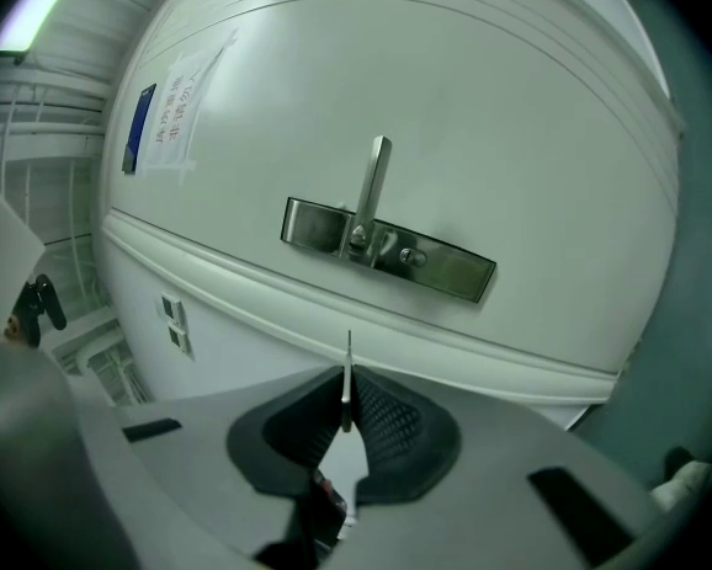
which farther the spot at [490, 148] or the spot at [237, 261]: the spot at [237, 261]
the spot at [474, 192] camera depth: 21.5 cm
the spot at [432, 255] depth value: 24.5 cm
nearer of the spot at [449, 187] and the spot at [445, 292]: the spot at [449, 187]
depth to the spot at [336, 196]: 24.6 cm
